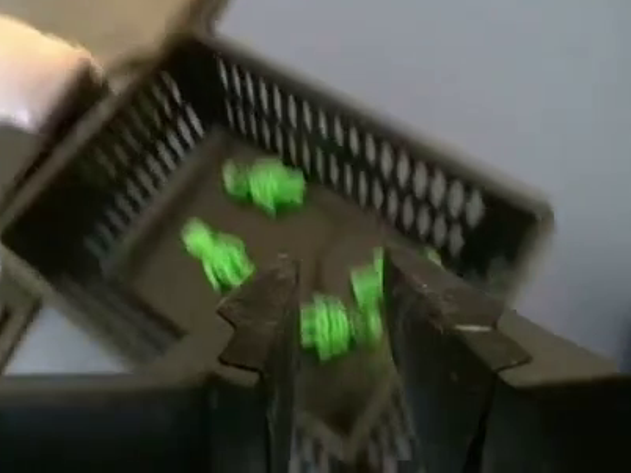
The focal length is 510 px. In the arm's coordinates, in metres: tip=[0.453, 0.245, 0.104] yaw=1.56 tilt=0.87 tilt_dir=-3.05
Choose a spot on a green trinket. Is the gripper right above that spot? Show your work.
Green trinket: at (327, 324)
Spot straight below the gripper: (348, 360)
Gap right in the picture ≈ -0.007 m
Gap up in the picture ≈ 0.012 m
Picture right, in the arm's axes = (cos(yaw), sin(yaw)) = (cos(1.56), sin(1.56)) = (0.011, 1.000)
Picture up, in the arm's axes = (-sin(yaw), cos(yaw)) = (-1.000, 0.011)
Move = gap right × picture right + gap up × picture up = -0.007 × (0.011, 1.000) + 0.012 × (-1.000, 0.011) = (-0.012, -0.007) m
Goal = tip + move = (0.453, 0.245) + (-0.012, -0.007) = (0.441, 0.238) m
Length of the move = √((-0.012)² + (-0.007)²) = 0.014 m
Lined up (within 0.02 m)? 0.014 < 0.02, so yes
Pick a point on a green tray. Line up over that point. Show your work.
Green tray: at (336, 143)
Spot straight below the gripper: (348, 360)
Gap right in the picture ≈ 0.000 m
Gap up in the picture ≈ 0.071 m
Picture right, in the arm's axes = (cos(yaw), sin(yaw)) = (cos(1.56), sin(1.56)) = (0.011, 1.000)
Picture up, in the arm's axes = (-sin(yaw), cos(yaw)) = (-1.000, 0.011)
Move = gap right × picture right + gap up × picture up = 0.000 × (0.011, 1.000) + 0.071 × (-1.000, 0.011) = (-0.071, 0.001) m
Goal = tip + move = (0.453, 0.245) + (-0.071, 0.001) = (0.382, 0.246) m
Length of the move = √((-0.071)² + 0.001²) = 0.071 m
Lined up before moving (within 0.02 m)? 0.071 ≥ 0.02, so no
